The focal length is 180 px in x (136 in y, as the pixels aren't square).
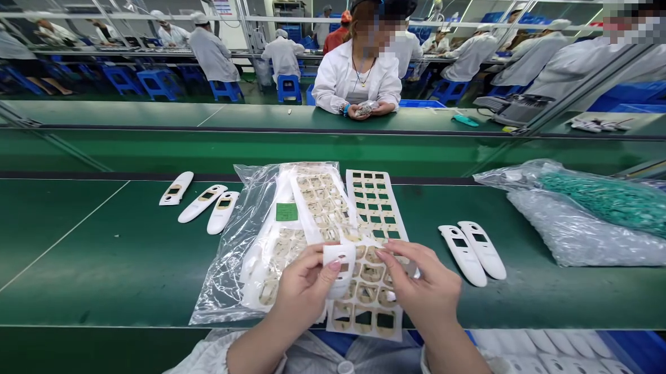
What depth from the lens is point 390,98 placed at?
0.913 m

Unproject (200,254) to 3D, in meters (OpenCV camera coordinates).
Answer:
(-0.253, 0.173, 0.325)

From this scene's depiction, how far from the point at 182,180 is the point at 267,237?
32.0 cm

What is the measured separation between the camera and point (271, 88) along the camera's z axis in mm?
3159

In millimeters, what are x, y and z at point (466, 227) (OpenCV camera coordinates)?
(285, 115, 409)

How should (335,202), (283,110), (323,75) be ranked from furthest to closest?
(283,110), (323,75), (335,202)

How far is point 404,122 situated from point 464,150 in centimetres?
93.0

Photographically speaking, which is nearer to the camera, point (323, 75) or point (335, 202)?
point (335, 202)

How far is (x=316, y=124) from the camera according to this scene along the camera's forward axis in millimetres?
992

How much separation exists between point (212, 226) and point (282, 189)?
179 mm

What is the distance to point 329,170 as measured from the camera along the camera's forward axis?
0.488 meters

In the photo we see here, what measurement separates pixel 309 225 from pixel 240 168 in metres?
0.249

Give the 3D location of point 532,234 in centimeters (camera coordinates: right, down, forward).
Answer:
(44.1, 13.9, 43.4)

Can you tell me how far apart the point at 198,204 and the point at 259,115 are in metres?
0.817

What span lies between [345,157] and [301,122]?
0.457 m

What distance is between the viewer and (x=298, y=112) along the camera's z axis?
0.973 meters

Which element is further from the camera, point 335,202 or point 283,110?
point 283,110

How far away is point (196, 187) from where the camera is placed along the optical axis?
1.433ft

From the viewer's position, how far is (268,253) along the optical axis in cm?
31.6

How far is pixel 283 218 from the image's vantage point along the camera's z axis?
360 mm

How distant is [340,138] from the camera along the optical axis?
119.6 centimetres

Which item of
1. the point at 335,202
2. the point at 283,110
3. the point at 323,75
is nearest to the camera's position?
the point at 335,202
